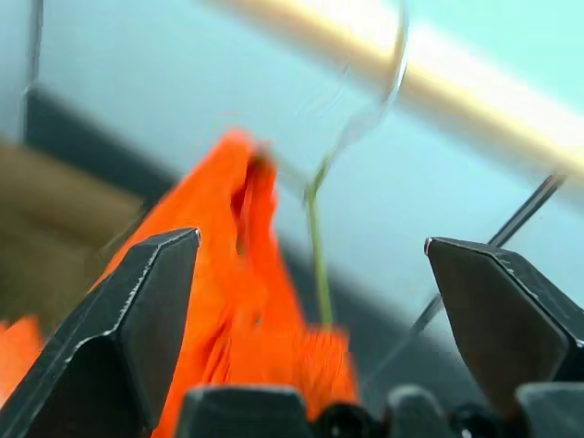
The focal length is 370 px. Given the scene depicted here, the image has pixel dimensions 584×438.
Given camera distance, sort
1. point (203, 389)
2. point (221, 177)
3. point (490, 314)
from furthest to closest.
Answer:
point (221, 177) > point (490, 314) > point (203, 389)

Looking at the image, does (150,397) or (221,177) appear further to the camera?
(221,177)

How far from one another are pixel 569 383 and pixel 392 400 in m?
0.028

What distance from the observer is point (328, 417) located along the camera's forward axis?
61mm

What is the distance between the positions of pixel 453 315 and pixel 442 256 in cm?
1.6

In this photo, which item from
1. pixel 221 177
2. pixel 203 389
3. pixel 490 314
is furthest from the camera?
pixel 221 177

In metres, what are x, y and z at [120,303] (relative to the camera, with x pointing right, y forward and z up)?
(-0.030, 0.063, -0.015)

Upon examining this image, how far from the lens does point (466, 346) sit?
8.7cm

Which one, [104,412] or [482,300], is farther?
[482,300]

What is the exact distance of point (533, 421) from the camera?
0.051 metres

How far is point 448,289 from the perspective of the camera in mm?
97

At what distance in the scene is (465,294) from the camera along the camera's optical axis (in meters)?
0.088

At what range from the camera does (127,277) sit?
69mm

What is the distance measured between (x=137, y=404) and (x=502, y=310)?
0.239ft

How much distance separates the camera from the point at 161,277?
75 mm

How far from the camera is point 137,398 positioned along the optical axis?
0.212 feet

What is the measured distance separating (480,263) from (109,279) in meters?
0.078

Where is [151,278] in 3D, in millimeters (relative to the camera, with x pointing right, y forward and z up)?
(-27, 71, -12)

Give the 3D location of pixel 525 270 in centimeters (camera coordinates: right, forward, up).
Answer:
(4.8, 7.5, -1.0)

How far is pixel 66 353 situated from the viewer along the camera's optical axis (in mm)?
55

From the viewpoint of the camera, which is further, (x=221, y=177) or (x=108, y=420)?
(x=221, y=177)

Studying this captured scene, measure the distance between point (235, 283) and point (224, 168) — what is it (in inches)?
3.02
